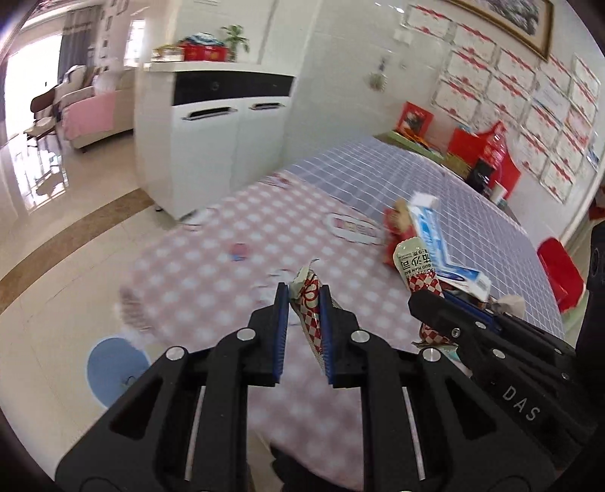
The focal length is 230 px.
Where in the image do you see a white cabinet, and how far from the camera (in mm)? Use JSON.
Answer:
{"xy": [212, 144], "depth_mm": 1053}

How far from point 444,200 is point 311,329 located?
1.979 feet

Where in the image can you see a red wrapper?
(393, 242)

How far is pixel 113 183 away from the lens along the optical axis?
1297 mm

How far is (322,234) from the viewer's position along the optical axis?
303 millimetres

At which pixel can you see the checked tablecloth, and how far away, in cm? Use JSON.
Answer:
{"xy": [212, 280], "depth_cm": 20.5}

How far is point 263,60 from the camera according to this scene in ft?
4.301

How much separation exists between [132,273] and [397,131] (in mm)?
1237

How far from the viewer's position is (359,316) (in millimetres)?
220

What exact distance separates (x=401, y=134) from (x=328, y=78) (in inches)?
23.90

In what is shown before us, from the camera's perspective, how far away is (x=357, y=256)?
289 millimetres

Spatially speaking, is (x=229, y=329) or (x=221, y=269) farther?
(x=221, y=269)

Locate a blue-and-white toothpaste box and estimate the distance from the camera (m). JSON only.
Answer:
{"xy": [439, 242], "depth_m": 0.312}

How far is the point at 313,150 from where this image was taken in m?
1.511

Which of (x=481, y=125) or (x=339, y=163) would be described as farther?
(x=481, y=125)

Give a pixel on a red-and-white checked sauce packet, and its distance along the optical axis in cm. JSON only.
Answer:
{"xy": [308, 303], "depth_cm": 11.5}

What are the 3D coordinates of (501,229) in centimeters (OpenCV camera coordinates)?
(66.0, -1.1, 57.3)

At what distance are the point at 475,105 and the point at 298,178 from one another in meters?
1.218

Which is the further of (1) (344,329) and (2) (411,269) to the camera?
(2) (411,269)

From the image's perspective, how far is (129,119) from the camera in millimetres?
1787

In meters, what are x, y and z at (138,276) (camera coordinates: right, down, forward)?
(-0.158, 0.041, 0.178)

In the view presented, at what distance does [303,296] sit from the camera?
0.118 meters
